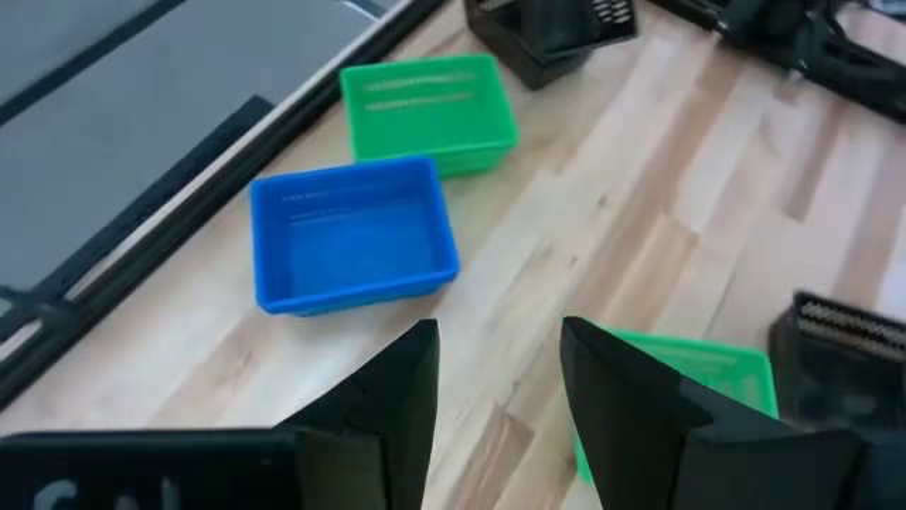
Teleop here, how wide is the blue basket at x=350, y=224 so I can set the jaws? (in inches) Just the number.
6.0
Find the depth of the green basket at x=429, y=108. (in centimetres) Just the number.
50.0
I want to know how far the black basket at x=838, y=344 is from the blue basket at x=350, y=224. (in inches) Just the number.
18.9
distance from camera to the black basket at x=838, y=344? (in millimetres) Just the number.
435
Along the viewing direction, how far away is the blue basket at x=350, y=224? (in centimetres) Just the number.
43.5
